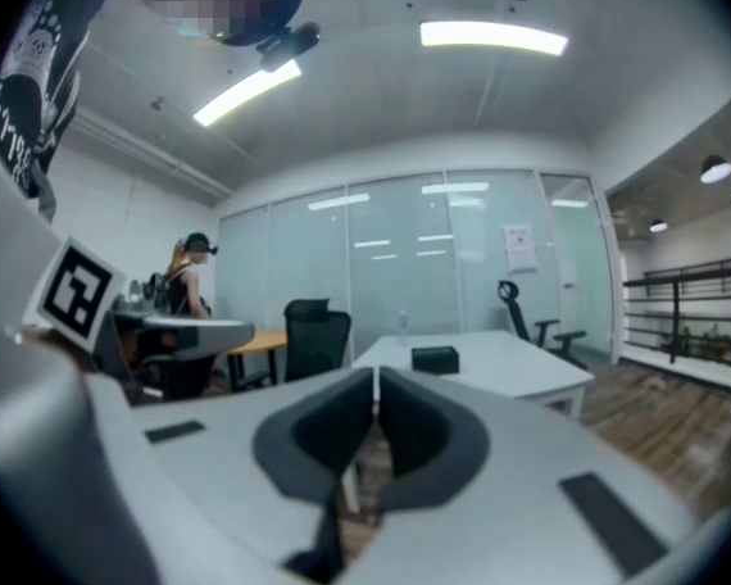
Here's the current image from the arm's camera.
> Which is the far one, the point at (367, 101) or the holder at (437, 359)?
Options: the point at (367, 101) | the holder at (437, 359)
the point at (367, 101)
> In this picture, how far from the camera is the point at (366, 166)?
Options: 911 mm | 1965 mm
1965 mm
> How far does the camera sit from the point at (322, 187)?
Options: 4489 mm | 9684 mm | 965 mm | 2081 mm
2081 mm
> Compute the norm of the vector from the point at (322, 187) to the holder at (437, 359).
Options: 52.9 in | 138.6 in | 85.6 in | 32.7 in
85.6 in
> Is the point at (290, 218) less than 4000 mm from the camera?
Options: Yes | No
Yes
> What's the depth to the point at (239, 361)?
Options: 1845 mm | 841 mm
1845 mm
